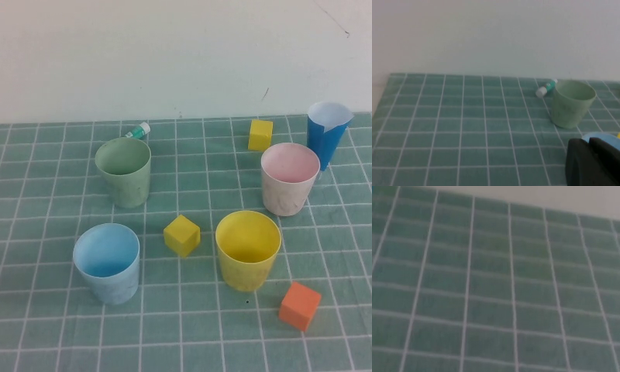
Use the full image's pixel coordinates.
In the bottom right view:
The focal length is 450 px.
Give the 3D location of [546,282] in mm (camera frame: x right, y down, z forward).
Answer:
(57, 3, 506)

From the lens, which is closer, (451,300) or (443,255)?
(451,300)

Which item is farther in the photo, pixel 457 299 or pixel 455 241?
pixel 455 241

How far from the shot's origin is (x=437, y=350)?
0.400 metres

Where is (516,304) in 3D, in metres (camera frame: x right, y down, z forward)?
(0.021, 0.027, 0.466)

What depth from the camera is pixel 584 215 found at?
2.102 feet

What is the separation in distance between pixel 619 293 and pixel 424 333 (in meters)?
0.235

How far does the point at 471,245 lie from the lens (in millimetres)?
531

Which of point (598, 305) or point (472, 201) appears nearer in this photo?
point (598, 305)

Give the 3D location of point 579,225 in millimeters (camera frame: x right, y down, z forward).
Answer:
(116, -74, 617)

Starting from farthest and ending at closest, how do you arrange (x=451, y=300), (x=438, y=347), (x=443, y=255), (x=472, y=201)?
(x=472, y=201), (x=443, y=255), (x=451, y=300), (x=438, y=347)

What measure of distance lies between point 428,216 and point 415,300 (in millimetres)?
155

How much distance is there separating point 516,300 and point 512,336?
0.052m

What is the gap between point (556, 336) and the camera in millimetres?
441

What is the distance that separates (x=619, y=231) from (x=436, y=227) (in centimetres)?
25.8

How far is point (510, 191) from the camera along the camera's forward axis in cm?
61.9

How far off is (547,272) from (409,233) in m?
0.167

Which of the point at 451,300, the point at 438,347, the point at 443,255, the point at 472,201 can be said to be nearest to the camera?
the point at 438,347

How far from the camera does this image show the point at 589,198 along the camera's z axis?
62.6 cm

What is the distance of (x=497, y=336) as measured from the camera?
16.78 inches

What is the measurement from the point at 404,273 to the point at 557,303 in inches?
6.51

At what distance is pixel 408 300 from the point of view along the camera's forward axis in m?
0.440

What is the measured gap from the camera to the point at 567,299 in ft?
1.601
